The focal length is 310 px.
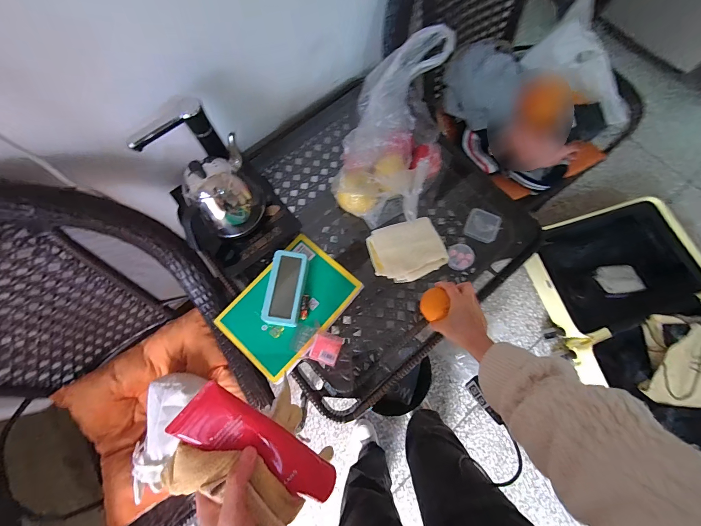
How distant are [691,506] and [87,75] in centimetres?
96.8

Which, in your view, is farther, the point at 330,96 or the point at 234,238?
the point at 330,96

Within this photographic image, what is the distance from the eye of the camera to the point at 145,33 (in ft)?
2.075

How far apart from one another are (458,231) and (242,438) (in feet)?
1.967

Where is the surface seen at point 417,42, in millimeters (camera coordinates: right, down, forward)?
(103, -342, 485)

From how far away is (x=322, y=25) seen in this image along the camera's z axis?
0.728 meters

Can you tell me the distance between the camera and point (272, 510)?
290 millimetres

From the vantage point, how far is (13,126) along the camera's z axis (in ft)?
1.701

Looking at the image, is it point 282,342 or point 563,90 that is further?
point 563,90

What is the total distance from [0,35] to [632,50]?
84.60 inches

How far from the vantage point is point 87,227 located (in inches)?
21.77

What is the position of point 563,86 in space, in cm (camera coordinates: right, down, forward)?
(58.5, -48.3, 85.6)

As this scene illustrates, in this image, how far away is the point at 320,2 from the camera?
0.697 m

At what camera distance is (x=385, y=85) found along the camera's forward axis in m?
0.534

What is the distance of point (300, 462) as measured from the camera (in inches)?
12.18

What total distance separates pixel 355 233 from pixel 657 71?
1.750 meters

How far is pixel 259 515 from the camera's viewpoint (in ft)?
0.919

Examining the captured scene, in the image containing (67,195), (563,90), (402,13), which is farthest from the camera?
(563,90)

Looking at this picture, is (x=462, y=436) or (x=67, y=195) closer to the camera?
(x=67, y=195)

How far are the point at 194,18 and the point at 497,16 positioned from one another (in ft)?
2.741

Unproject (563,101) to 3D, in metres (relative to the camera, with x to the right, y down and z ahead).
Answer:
(0.594, -0.450, 0.872)

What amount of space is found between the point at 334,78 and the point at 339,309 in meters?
0.595

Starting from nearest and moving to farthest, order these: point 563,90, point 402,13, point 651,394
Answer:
point 402,13 → point 563,90 → point 651,394
